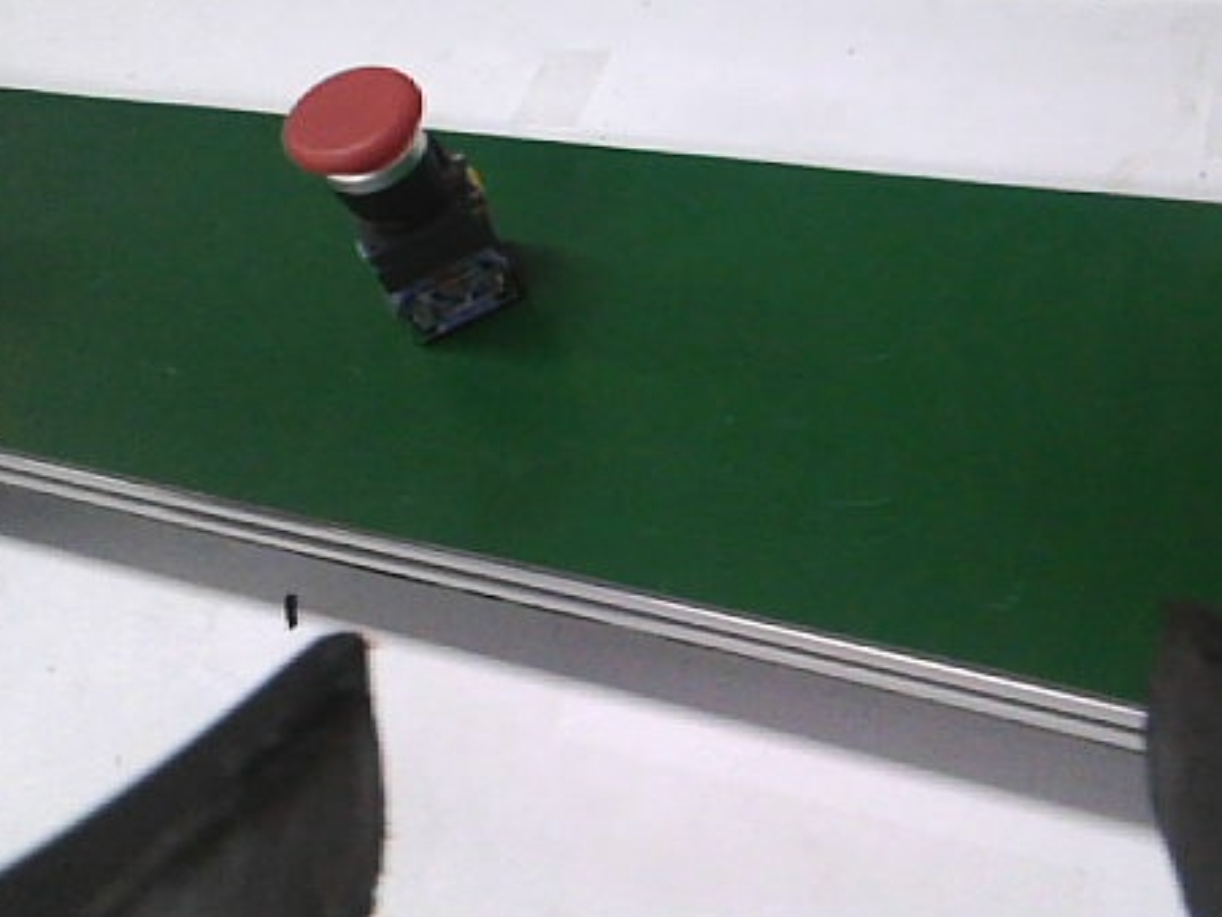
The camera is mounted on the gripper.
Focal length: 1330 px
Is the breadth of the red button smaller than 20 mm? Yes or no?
no
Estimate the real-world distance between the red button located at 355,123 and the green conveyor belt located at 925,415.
159 mm
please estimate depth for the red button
326 mm
